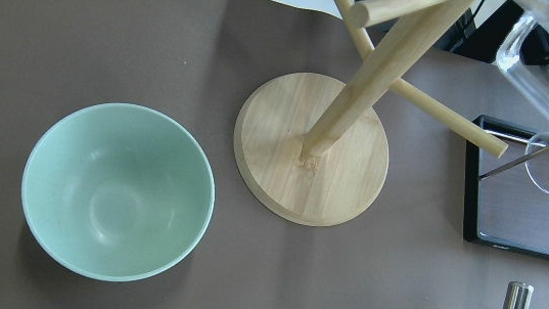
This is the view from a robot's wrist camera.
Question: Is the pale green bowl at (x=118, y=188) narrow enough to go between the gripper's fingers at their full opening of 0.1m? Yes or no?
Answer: No

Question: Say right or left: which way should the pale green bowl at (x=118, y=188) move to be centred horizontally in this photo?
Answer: Right

